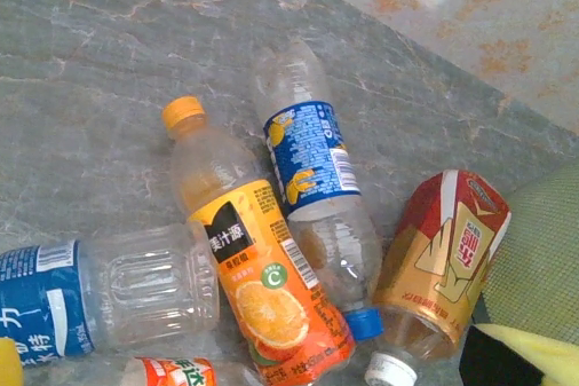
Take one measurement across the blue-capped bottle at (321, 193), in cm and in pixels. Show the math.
True size ≈ 22.6 cm
Opposite edges: (275, 51), (368, 337)
Size in the image = sqrt((368 - 275)^2 + (337 - 51)^2) = 301 px
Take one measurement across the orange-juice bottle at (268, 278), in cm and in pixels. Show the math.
True size ≈ 20.3 cm
Opposite edges: (178, 98), (317, 377)
Size in the image = sqrt((317 - 178)^2 + (377 - 98)^2) = 312 px
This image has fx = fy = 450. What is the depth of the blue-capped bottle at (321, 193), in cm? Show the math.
Depth = focal length * true size / size in the image = 450 * 22.6 / 301 = 33.8 cm
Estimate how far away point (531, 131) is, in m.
0.514
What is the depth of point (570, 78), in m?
0.484
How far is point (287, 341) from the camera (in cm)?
26.5
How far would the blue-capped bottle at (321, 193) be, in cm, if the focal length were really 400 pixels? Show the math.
Depth = focal length * true size / size in the image = 400 * 22.6 / 301 = 30.0 cm
